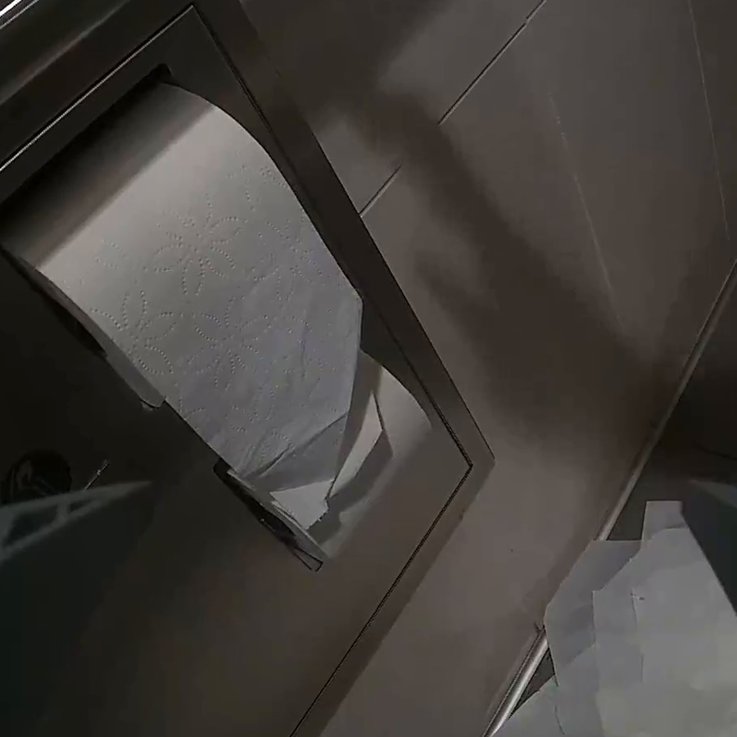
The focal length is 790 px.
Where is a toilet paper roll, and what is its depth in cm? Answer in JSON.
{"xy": [172, 239], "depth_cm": 37.6}
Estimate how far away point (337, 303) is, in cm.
45.1
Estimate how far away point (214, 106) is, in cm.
43.2
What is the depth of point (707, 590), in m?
0.820
